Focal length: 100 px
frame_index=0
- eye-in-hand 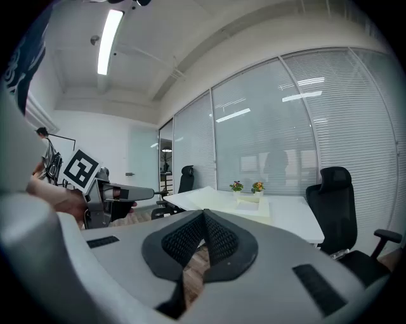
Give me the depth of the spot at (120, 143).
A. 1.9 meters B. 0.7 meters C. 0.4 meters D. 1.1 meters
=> A
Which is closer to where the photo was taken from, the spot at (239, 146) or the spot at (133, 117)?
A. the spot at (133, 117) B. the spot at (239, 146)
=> B
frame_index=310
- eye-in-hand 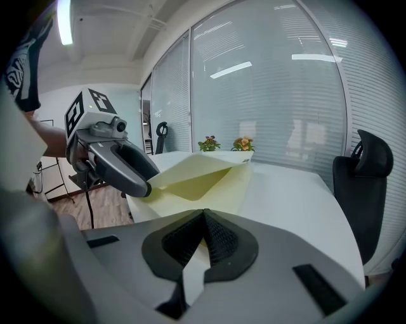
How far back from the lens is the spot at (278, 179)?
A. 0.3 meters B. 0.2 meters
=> A
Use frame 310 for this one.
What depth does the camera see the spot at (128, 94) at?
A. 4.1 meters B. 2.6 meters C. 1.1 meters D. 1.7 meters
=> D
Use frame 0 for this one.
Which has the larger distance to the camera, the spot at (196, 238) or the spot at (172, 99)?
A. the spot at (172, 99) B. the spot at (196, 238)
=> A
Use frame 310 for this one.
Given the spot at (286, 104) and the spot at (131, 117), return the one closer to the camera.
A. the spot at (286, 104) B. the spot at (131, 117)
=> A
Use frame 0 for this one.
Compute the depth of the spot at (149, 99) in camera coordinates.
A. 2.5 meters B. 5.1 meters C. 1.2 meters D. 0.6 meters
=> A
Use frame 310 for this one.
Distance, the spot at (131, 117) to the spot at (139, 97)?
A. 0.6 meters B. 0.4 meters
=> A
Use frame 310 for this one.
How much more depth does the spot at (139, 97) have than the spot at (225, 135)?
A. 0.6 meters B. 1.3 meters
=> B
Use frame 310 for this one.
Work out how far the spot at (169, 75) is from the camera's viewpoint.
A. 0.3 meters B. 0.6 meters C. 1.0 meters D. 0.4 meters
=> C
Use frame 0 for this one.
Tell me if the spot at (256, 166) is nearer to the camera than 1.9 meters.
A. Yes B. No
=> A
